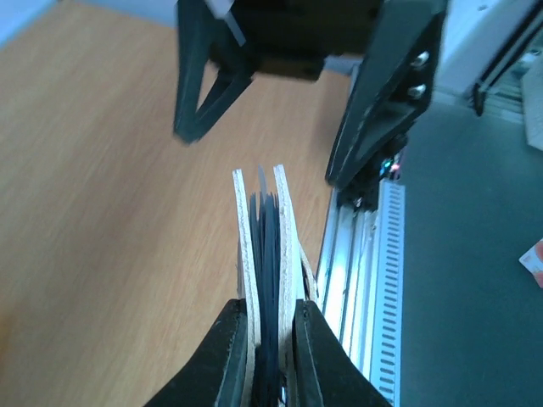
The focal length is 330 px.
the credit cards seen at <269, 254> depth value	94 mm.
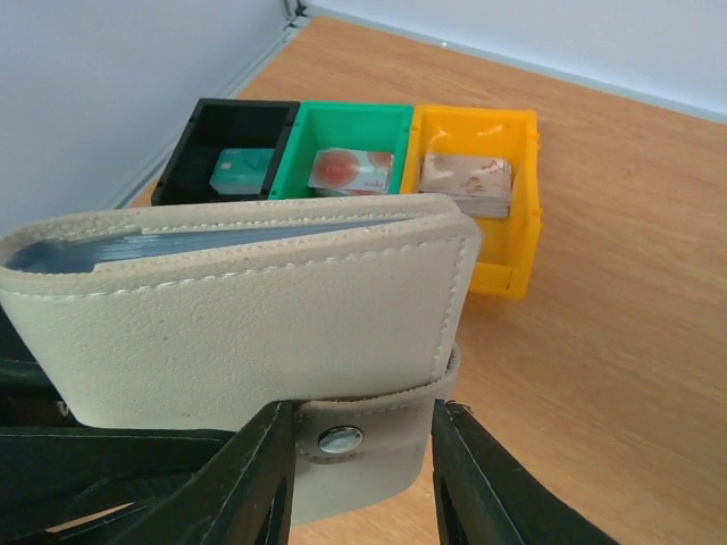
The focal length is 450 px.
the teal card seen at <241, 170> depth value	517 mm.
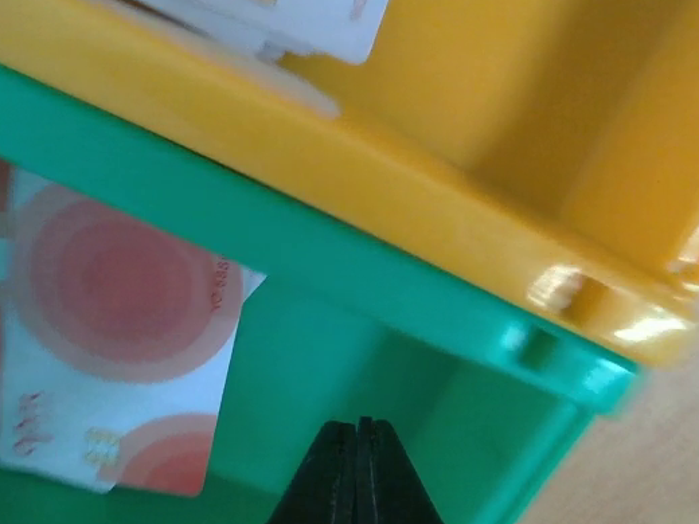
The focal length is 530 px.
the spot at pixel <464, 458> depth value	137 mm.
